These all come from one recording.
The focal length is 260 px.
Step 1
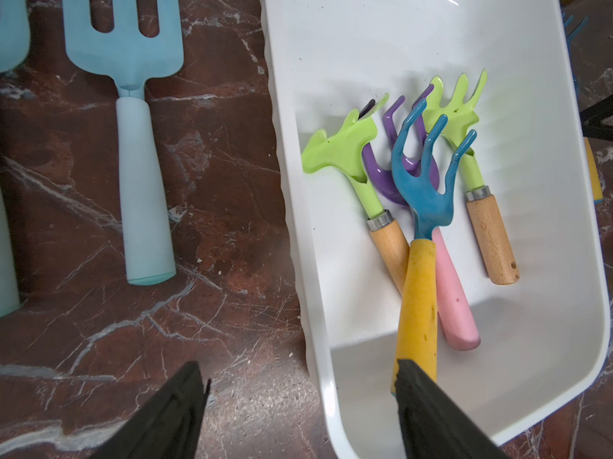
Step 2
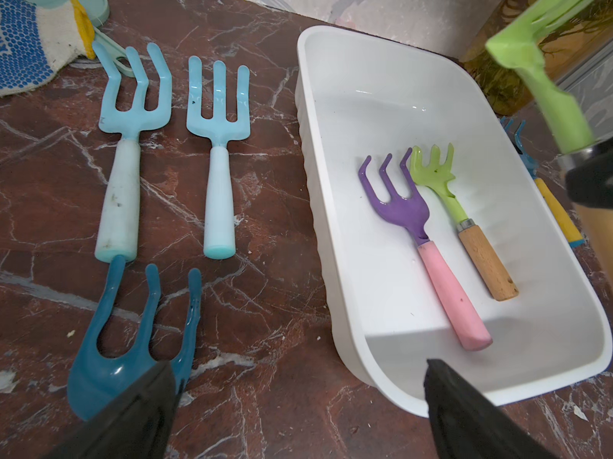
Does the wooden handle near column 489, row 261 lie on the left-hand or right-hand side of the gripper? right
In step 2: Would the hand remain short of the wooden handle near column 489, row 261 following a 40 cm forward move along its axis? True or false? false
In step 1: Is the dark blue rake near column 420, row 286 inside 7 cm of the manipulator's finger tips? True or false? false
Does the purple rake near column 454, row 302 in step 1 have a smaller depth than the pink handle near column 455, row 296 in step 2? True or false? true
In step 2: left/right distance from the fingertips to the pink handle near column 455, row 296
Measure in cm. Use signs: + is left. -15.0
